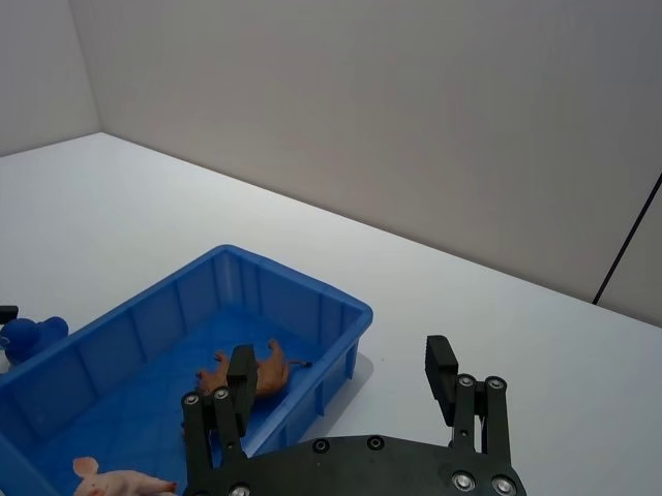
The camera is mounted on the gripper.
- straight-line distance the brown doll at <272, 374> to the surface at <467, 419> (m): 0.226
